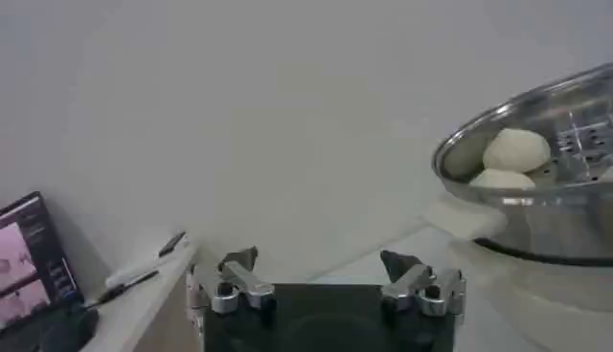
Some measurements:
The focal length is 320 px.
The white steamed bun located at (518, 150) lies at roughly 41 cm from the camera.
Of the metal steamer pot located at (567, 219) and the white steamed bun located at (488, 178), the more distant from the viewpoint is the white steamed bun.
